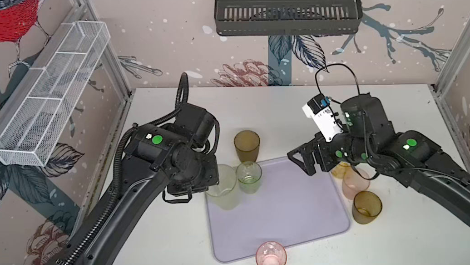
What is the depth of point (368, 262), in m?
0.85
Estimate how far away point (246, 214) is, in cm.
92.2
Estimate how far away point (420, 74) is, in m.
1.21
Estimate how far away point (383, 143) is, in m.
0.57
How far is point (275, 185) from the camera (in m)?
0.97
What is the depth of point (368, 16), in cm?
104.4
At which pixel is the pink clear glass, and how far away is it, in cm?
(271, 258), 83.8 cm
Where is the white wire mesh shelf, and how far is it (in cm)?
(31, 134), 71.5 cm
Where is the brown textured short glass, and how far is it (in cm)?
(366, 206), 89.9 cm
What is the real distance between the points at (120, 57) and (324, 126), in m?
0.83
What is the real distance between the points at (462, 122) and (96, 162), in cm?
124.3
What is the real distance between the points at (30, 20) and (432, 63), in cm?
123.5
